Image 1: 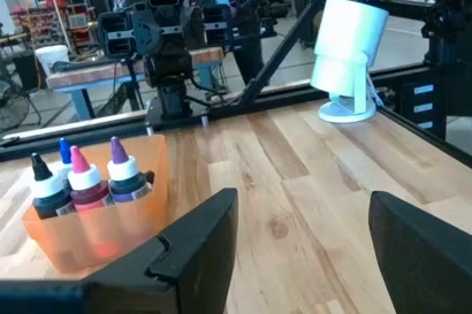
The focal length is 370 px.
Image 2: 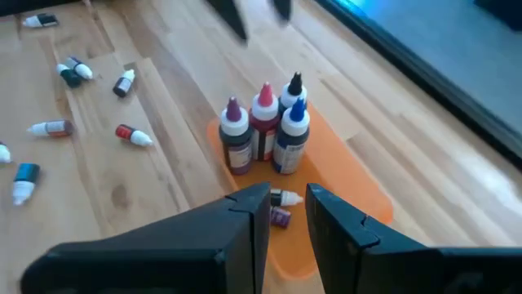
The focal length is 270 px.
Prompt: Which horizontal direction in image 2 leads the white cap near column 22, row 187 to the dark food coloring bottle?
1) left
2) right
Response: 2

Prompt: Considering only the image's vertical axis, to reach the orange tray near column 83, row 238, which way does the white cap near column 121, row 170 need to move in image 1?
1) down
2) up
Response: 1

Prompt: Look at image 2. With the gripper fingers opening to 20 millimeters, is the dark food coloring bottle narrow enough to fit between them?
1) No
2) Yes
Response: 1

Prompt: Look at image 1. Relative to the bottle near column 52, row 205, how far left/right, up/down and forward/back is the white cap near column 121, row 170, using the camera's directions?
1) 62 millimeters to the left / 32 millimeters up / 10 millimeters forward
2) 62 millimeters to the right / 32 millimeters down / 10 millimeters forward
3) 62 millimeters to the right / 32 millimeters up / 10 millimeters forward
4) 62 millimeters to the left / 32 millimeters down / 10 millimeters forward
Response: 3

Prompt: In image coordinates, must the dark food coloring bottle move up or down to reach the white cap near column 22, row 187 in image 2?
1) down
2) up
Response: 1

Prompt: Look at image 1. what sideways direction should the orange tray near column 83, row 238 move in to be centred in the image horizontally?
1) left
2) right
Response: 2

